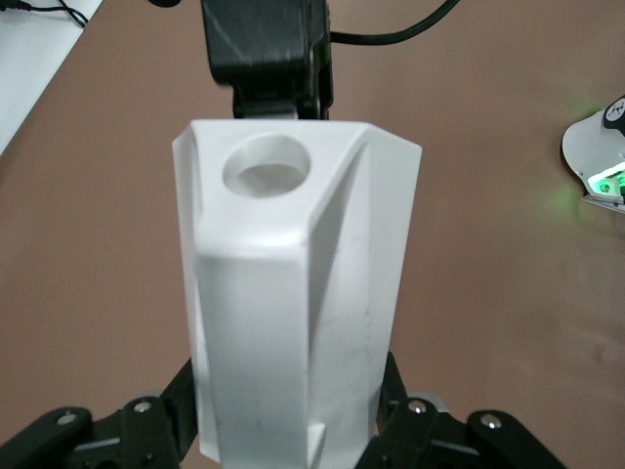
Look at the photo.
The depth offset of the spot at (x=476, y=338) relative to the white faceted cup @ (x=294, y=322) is 508 mm.
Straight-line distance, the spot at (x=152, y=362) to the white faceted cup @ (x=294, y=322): 530 mm.
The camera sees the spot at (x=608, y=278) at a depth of 661 mm.
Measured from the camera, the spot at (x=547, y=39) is 813 mm away.
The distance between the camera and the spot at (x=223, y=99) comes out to 685 mm.
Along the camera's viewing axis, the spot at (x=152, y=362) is 546 mm out.
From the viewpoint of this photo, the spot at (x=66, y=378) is 528 mm away.
